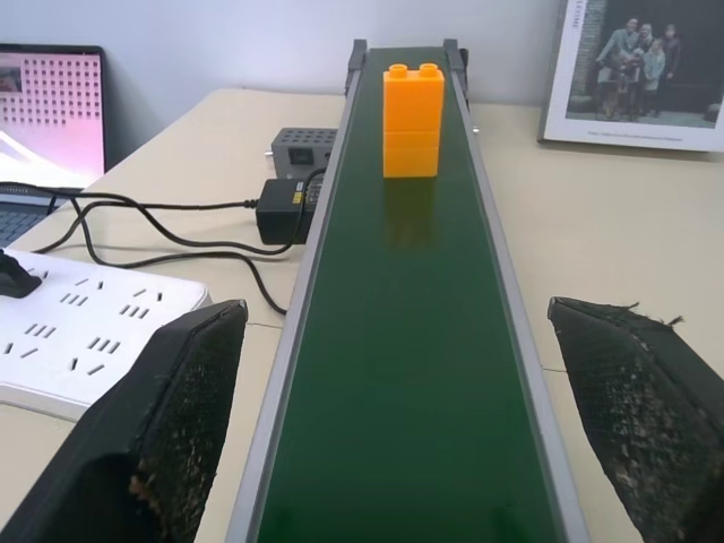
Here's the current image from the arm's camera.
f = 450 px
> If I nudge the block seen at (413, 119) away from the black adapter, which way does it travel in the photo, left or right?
Right.
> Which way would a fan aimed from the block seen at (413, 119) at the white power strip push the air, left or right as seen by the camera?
Left.
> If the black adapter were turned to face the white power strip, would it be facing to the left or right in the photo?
Left.
